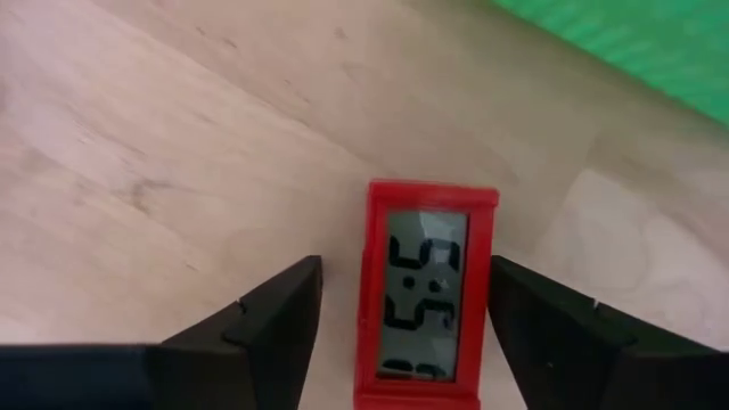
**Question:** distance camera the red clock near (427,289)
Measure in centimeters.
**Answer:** 10.0 centimeters

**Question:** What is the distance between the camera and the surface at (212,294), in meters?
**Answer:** 0.113 meters

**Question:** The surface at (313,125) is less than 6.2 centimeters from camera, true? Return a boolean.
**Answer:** false

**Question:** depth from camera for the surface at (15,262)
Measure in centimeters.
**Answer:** 11.1 centimeters

